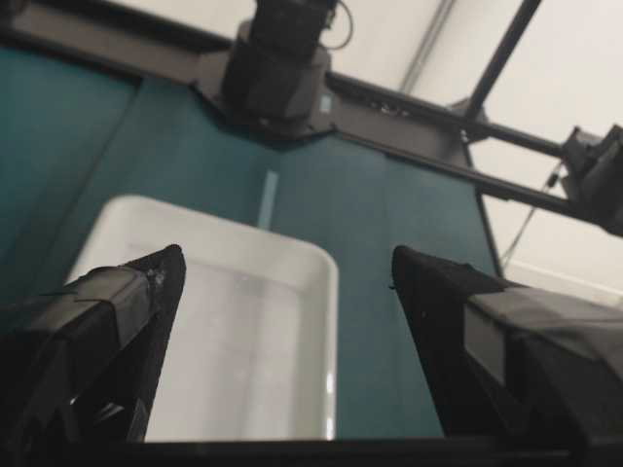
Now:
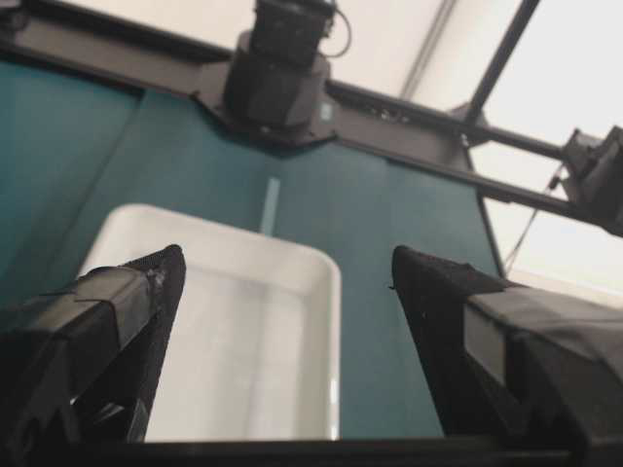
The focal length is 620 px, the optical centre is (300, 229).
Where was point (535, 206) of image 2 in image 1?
[534, 204]
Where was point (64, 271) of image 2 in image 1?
[59, 264]
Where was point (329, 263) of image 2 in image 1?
[327, 259]
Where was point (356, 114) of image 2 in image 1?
[356, 107]
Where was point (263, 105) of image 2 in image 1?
[262, 97]
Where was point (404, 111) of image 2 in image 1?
[404, 105]
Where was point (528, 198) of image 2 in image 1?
[527, 196]
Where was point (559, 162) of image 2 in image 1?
[558, 160]
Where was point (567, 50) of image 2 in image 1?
[568, 46]
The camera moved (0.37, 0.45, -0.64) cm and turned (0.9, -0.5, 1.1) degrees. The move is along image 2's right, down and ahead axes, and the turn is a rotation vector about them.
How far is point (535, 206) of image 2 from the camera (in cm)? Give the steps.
Same point in image 1: (534, 204)
Lens distortion: small
Without the rotation = (534, 204) rotated by (-0.9, 0.5, -1.1) degrees = (540, 209)
Shift in x = 540 − 535 = 5 px, too small to triangulate
Depth by eye ≈ 86.3 cm
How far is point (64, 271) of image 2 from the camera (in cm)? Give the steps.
Same point in image 1: (59, 264)
Lens distortion: small
Without the rotation = (59, 264) rotated by (-0.9, 0.5, -1.1) degrees = (66, 278)
Shift in y = 278 − 271 = 7 px, too small to triangulate
Depth by eye ≈ 53.1 cm
